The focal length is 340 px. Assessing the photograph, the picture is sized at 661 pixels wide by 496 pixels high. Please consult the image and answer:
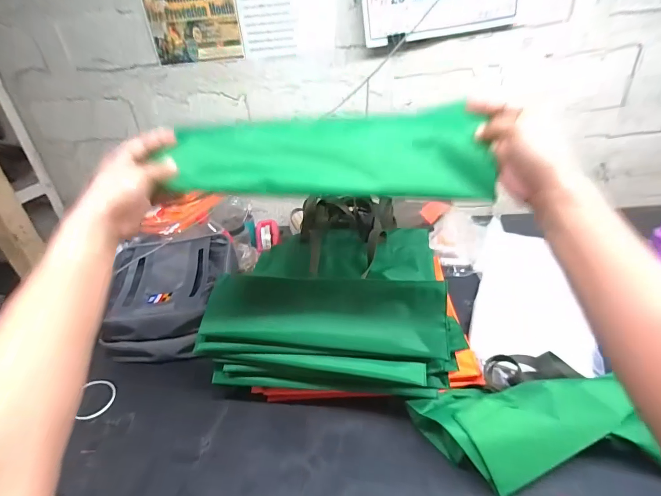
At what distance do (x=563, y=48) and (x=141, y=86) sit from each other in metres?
1.287

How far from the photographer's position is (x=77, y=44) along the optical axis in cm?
105.7

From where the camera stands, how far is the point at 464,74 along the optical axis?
3.372ft

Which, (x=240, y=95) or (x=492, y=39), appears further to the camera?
(x=240, y=95)

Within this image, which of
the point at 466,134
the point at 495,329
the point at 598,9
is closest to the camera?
the point at 466,134

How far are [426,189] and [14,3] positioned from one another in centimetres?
141.1

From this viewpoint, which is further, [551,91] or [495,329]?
[551,91]

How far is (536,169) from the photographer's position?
286mm

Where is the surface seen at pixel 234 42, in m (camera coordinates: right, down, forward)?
(-0.293, -0.625, 1.028)

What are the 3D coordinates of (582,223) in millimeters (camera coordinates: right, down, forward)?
(189, -19, 253)

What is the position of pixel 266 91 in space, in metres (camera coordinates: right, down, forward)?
(-0.207, -0.502, 1.085)

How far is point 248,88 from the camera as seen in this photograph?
1088 mm

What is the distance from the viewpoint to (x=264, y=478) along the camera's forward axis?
51.3 cm

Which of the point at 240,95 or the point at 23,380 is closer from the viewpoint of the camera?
the point at 23,380

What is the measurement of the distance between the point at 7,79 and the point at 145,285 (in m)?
0.950

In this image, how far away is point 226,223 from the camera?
0.995 m

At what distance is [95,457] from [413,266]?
0.666m

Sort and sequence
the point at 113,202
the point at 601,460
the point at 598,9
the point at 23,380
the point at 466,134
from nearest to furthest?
the point at 23,380
the point at 113,202
the point at 466,134
the point at 601,460
the point at 598,9

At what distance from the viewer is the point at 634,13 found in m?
0.930

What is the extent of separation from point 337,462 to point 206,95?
109.9cm

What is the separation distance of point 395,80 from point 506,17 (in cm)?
32.7

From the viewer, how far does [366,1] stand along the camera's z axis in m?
0.892

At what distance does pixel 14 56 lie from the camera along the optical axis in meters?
1.065
